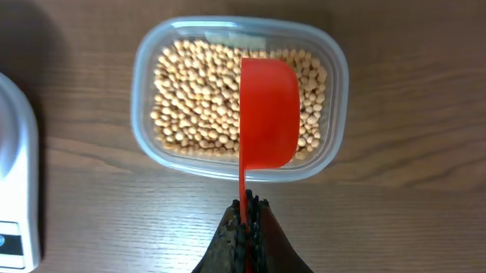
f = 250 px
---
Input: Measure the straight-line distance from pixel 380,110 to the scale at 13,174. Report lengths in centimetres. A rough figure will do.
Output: 38
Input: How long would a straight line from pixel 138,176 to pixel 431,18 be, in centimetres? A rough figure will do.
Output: 34
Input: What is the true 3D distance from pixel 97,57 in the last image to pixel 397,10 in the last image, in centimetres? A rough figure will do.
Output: 31
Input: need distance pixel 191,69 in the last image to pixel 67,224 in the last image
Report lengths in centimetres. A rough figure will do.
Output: 23
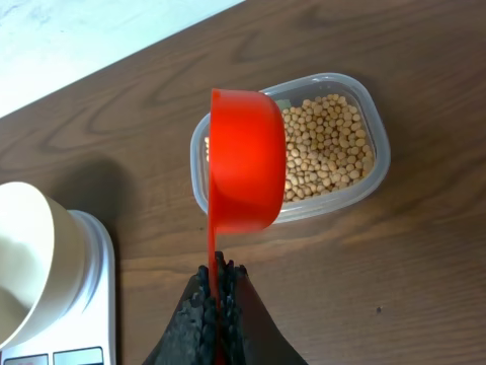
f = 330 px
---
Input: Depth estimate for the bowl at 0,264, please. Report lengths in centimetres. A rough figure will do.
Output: 36
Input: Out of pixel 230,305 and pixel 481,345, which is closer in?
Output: pixel 230,305
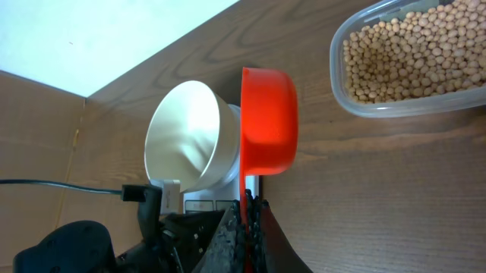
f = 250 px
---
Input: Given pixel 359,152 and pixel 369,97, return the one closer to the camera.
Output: pixel 369,97
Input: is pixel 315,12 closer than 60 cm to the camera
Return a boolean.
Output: True
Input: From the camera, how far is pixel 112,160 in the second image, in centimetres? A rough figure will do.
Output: 43
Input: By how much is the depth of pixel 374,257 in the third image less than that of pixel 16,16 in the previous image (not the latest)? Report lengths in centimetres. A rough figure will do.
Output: 14
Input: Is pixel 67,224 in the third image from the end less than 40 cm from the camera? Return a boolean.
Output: True
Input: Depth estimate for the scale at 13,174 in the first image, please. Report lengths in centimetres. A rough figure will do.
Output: 25
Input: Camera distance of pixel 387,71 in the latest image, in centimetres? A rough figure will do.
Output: 24
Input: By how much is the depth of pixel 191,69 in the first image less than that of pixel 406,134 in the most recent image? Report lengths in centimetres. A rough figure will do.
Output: 6
